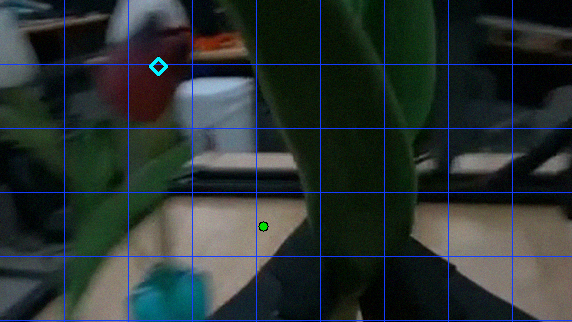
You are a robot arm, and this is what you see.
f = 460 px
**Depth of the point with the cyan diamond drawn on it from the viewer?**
approximately 19.6 cm

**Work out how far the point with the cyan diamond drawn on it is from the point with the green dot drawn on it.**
approximately 47.0 cm

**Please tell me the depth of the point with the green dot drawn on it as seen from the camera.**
approximately 64.7 cm

